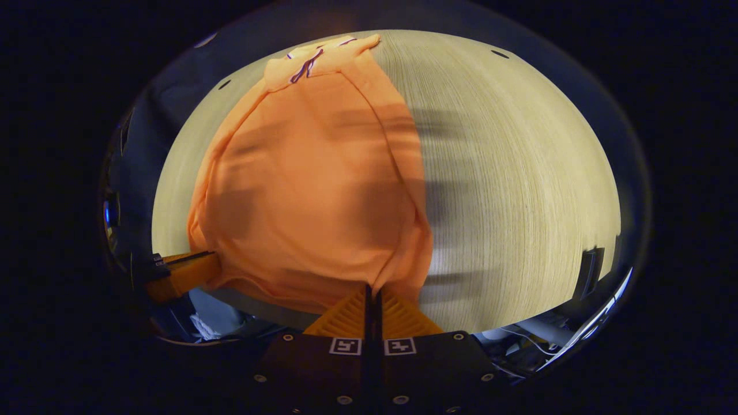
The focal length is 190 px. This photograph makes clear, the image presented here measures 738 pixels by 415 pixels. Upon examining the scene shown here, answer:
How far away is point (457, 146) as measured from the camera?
0.155m

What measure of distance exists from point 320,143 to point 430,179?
0.114 metres

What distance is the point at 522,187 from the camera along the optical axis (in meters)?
0.137

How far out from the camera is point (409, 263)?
5.48 inches

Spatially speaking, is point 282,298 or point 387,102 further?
point 387,102

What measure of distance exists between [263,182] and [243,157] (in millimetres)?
63

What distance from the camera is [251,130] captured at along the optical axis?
18.9cm

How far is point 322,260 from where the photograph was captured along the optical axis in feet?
0.487

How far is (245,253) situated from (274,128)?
16.9 cm

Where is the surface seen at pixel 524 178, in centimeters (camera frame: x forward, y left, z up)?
(13.8, -15.9, 3.9)

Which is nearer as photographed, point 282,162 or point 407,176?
point 407,176

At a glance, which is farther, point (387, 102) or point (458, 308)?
point (387, 102)

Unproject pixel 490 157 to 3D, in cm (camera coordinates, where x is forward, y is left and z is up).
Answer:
(14.8, -12.0, 6.2)

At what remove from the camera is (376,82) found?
0.178m

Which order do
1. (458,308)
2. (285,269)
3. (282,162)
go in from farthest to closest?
(282,162)
(285,269)
(458,308)

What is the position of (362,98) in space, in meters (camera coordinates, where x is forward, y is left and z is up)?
(0.175, 0.009, 0.148)

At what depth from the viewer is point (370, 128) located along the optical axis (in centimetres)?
16.7

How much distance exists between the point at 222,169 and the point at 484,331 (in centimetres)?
38.0

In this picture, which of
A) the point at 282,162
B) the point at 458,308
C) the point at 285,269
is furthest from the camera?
the point at 282,162

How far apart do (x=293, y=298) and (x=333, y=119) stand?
0.211 meters

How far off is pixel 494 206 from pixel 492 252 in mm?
47

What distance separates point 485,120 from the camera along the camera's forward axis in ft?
0.508

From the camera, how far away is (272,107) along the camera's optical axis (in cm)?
19.4
